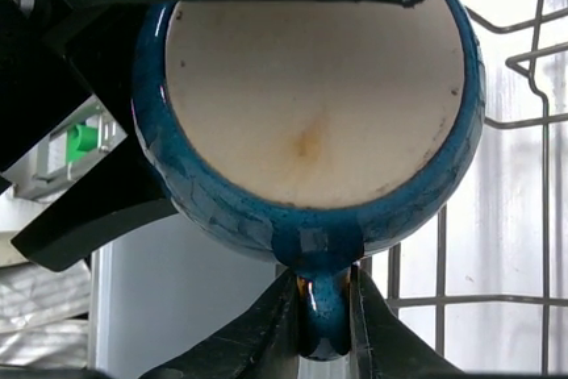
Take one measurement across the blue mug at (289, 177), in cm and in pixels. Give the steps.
Actual size: about 6.9 cm
Endpoints: (165, 187), (468, 165)
Apparent size = sqrt((468 - 165)^2 + (187 - 165)^2) = 304 px
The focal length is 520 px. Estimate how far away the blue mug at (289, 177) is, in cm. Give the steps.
Distance = focal length * actual size / apparent size = 520 * 6.9 / 304 = 11.8 cm
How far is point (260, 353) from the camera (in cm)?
8.7
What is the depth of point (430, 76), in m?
0.115
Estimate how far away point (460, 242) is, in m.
0.380
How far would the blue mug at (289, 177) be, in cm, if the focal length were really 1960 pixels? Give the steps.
Distance = focal length * actual size / apparent size = 1960 * 6.9 / 304 = 44.5 cm
